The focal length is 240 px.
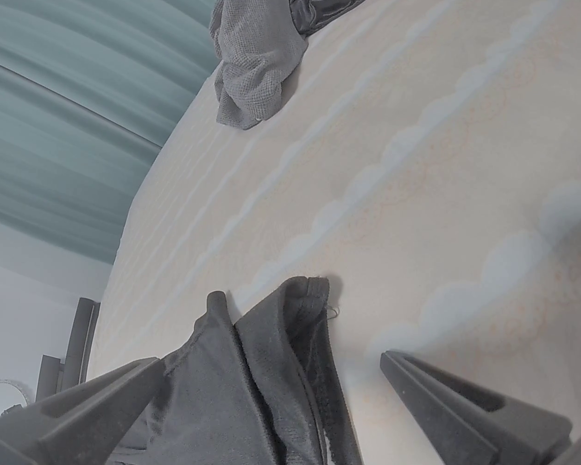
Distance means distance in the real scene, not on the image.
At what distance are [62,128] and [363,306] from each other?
76.78 inches

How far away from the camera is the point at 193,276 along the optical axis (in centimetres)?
24.2

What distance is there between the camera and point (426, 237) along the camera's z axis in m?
0.10

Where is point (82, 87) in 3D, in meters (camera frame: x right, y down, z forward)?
(-1.199, -0.876, 0.971)

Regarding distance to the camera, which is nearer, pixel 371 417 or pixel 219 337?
pixel 371 417

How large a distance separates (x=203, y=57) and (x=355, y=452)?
1535mm

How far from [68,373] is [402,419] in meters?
2.54

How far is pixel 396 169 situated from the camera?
0.12 meters

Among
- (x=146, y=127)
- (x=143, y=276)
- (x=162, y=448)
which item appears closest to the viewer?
(x=162, y=448)

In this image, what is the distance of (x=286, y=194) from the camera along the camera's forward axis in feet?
0.59

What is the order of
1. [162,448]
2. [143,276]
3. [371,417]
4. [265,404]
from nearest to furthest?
[371,417]
[265,404]
[162,448]
[143,276]

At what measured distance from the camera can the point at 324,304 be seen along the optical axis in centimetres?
11.7

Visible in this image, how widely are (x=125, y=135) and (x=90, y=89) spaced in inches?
14.59

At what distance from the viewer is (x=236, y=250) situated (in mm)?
201

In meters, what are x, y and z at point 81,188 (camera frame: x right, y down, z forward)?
(-1.623, -0.361, 1.447)

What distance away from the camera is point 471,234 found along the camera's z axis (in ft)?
0.28

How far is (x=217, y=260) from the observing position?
21.8cm

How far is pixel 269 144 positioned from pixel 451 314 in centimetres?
20.8

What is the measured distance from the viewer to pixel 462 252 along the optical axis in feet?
0.28

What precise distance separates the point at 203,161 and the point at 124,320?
15.06 inches

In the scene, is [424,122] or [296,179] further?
[296,179]

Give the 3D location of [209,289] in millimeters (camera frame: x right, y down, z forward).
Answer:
(-74, 52, 209)
